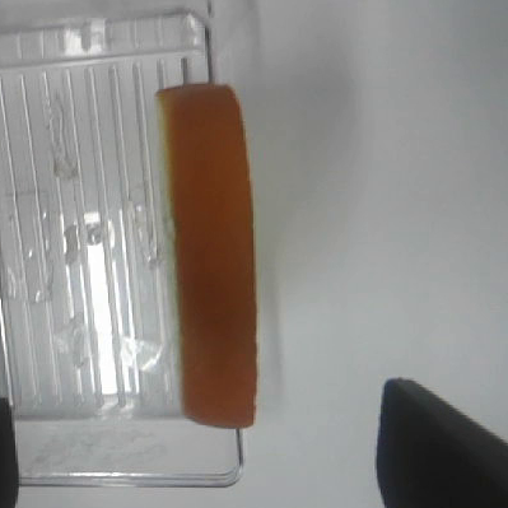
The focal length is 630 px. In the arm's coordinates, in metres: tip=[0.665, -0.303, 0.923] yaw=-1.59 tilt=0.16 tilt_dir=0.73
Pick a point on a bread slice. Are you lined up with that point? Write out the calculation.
Bread slice: at (211, 223)
Where the gripper would land: (200, 345)
Offset right in the image ≈ 0.002 m
Offset up in the image ≈ 0.033 m
Image right, in the arm's axes = (cos(yaw), sin(yaw)) = (cos(-1.59), sin(-1.59)) = (-0.019, -1.000)
Image up, in the arm's axes = (-sin(yaw), cos(yaw)) = (1.000, -0.019)
Move = offset right × image right + offset up × image up = 0.002 × (-0.019, -1.000) + 0.033 × (1.000, -0.019) = (0.033, -0.003) m
Goal = tip + move = (0.665, -0.303) + (0.033, -0.003) = (0.698, -0.306) m
Distance to move = √(0.033² + (-0.003)²) = 0.033 m
Lined up (within 0.02 m)? 0.033 ≥ 0.02, so no
